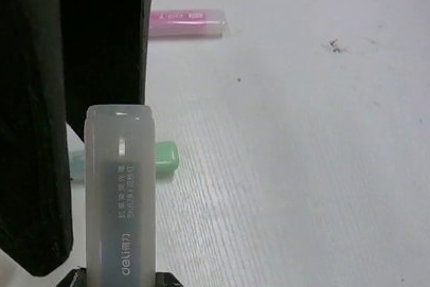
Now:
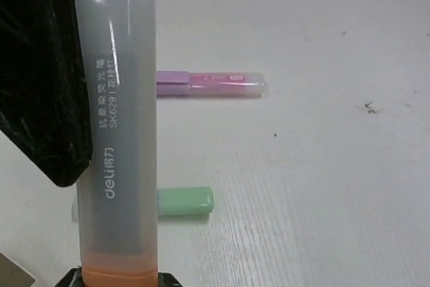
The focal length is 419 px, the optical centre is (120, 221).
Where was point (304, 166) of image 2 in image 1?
[271, 113]
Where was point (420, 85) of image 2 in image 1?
[385, 19]
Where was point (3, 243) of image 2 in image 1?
out of view
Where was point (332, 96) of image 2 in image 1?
[296, 34]
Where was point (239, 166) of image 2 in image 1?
[203, 116]
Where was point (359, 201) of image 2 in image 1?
[327, 149]
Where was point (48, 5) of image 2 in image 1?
moved
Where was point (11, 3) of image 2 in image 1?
moved
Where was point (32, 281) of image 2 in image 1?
out of view
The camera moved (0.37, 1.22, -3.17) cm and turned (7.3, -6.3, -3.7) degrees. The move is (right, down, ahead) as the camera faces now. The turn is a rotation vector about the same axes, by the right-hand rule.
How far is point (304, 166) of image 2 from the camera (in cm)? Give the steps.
In image 1: (271, 113)
Lens distortion: small
Without the rotation = (271, 113) rotated by (-7.3, 6.3, 3.7) degrees = (326, 176)
Disparity in x = 326 - 304 = 22 px
Pixels from centre = 326 - 120 = 206 px
Depth = (focal length * move right - pixels from centre * move ahead) / disparity = (419 * 0.37 - 206 * (-3.17)) / 22 = (155.03 - (-653.02)) / 22 = 808.05 / 22 = 36.7 cm
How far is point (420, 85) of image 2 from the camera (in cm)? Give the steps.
In image 1: (385, 19)
Lens distortion: too large to triangulate
Depth by eye ≈ 40.4 cm
